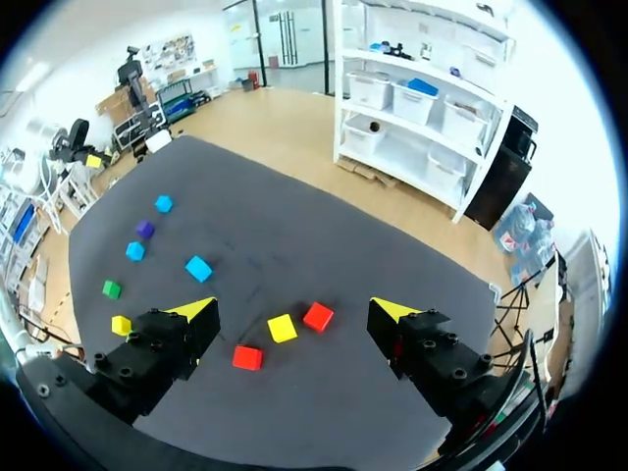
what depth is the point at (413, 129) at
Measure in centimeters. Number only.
104.8
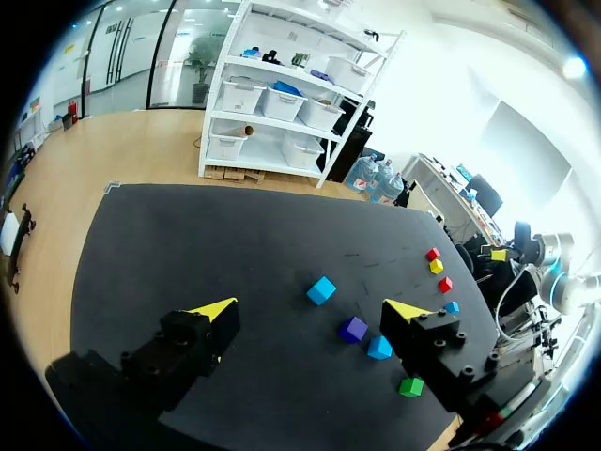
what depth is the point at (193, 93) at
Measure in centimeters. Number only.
195.6
